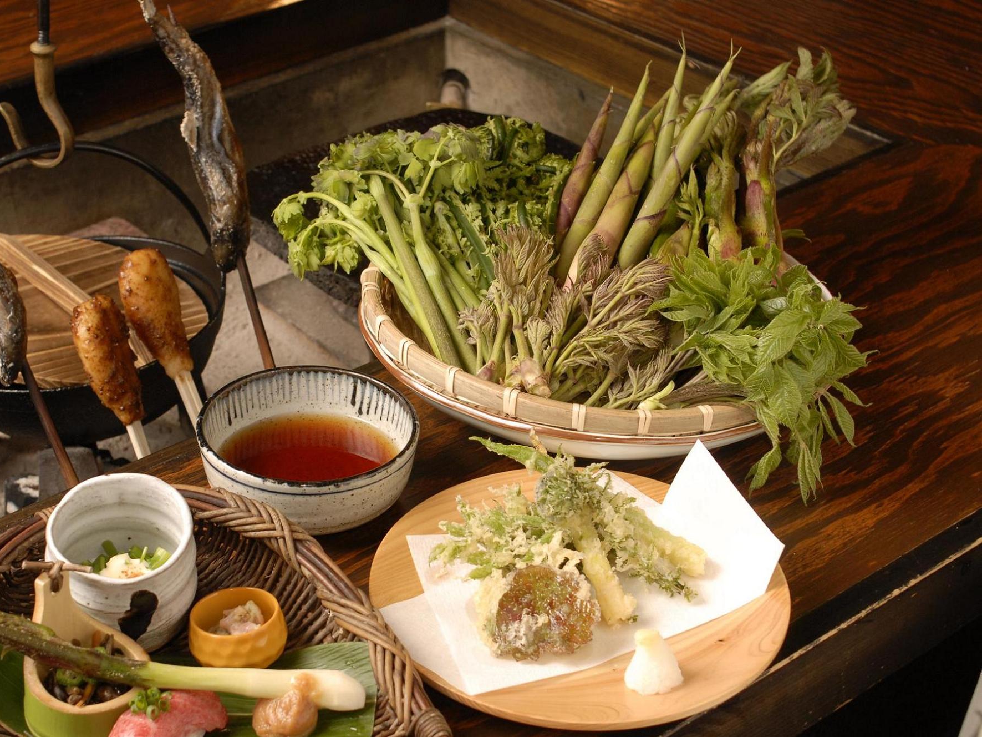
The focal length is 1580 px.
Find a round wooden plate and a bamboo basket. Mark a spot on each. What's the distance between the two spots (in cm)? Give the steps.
Round wooden plate: pixel (602, 684), depth ≈ 83.0 cm
Bamboo basket: pixel (527, 405), depth ≈ 96.2 cm
Gap in the image plane ≈ 14.9 cm
Depth gap = 96.2 − 83.0 = 13.2 cm
Total distance = √(gap in the image plane² + depth gap²) = √(14.9² + 13.2²) = 19.9 cm
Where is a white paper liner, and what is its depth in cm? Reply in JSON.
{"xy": [659, 611], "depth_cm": 87.0}
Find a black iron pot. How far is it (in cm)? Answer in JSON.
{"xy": [82, 399], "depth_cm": 114.3}
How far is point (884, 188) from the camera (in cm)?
133.1
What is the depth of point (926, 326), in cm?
115.0
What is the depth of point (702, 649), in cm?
84.6
